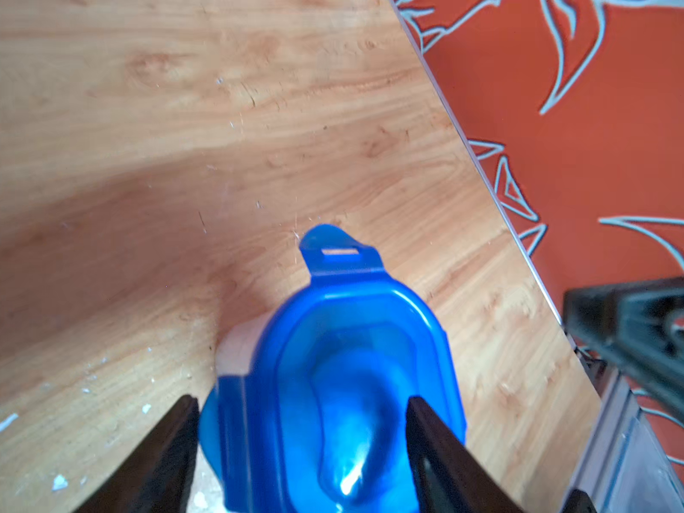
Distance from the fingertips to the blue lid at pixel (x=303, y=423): 1.1 cm.
